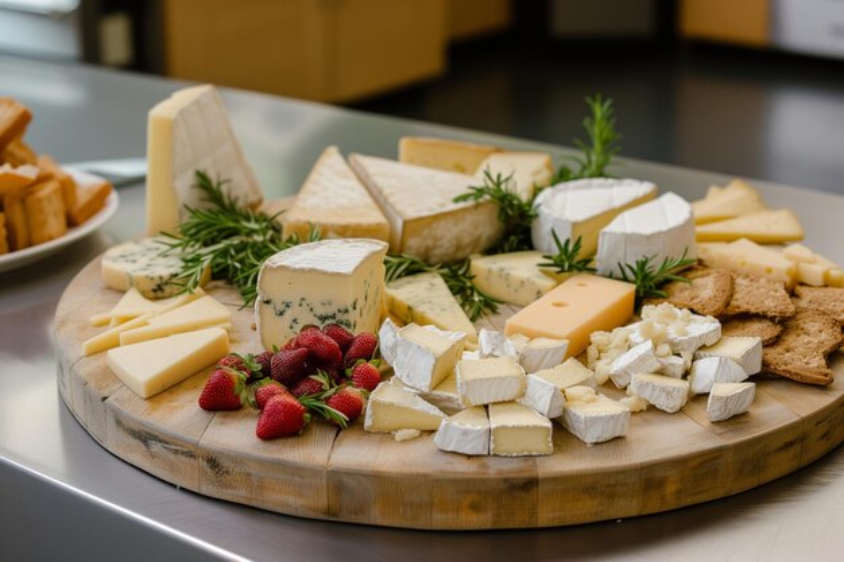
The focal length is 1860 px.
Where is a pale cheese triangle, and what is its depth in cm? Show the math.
Location: (335, 204)
Edges: (302, 188), (388, 231)
Apparent size = sqrt((388 - 302)^2 + (231 - 188)^2) = 96 px
True size ≈ 6.5 cm
Depth = focal length * true size / apparent size = 1860 * 6.5 / 96 = 125.9 cm
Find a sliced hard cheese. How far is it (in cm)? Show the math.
Location: (428, 209)
Edges: (349, 163), (490, 245)
Apparent size = sqrt((490 - 349)^2 + (245 - 163)^2) = 163 px
True size ≈ 11.0 cm
Depth = focal length * true size / apparent size = 1860 * 11.0 / 163 = 125.5 cm
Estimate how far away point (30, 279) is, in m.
1.279
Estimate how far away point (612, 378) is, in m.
1.069
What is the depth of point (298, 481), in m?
0.997
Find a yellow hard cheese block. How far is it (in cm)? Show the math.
Location: (576, 311)
Edges: (504, 330), (634, 294)
Apparent size = sqrt((634 - 504)^2 + (330 - 294)^2) = 135 px
True size ≈ 8.2 cm
Depth = focal length * true size / apparent size = 1860 * 8.2 / 135 = 113.0 cm
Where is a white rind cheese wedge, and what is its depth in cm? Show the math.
Location: (189, 152)
Edges: (174, 232), (204, 85)
Apparent size = sqrt((204 - 174)^2 + (232 - 85)^2) = 150 px
True size ≈ 10.3 cm
Depth = focal length * true size / apparent size = 1860 * 10.3 / 150 = 127.7 cm
